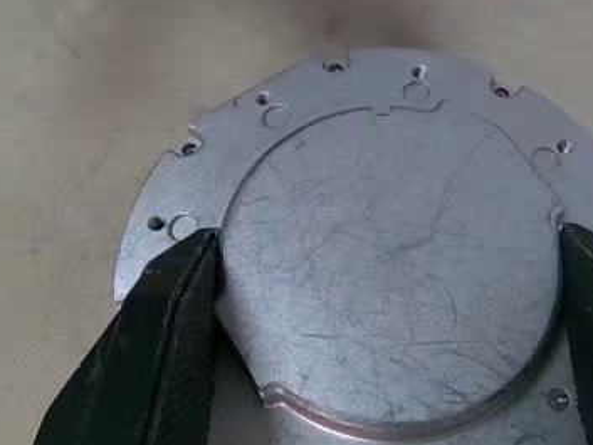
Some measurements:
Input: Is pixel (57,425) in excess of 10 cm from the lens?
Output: no
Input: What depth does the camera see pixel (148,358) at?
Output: roughly 7 cm
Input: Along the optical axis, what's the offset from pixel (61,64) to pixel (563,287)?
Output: roughly -6 cm
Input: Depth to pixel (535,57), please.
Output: roughly 16 cm
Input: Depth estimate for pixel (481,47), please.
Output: roughly 16 cm
